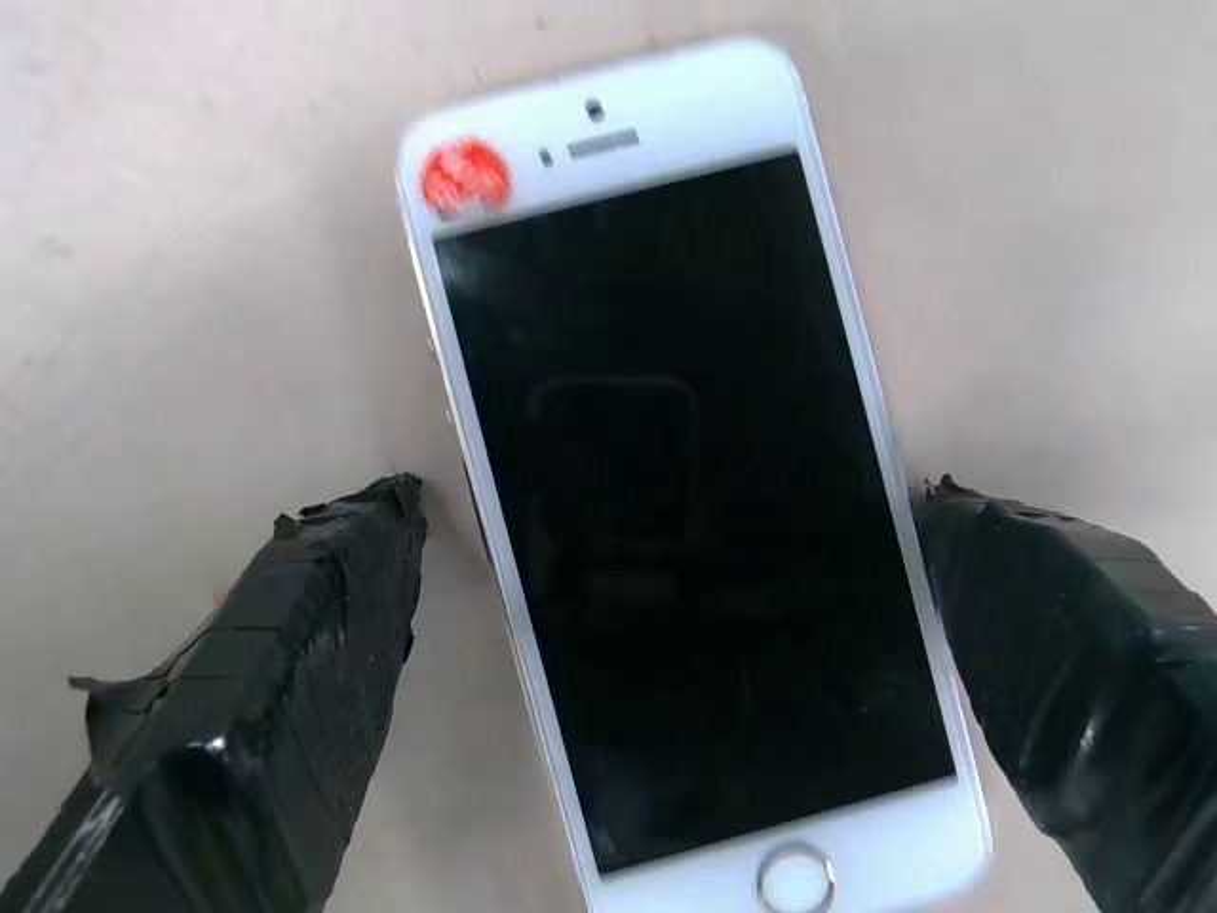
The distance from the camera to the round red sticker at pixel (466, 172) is 0.093 m.
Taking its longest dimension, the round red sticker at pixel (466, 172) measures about 0.011 m.
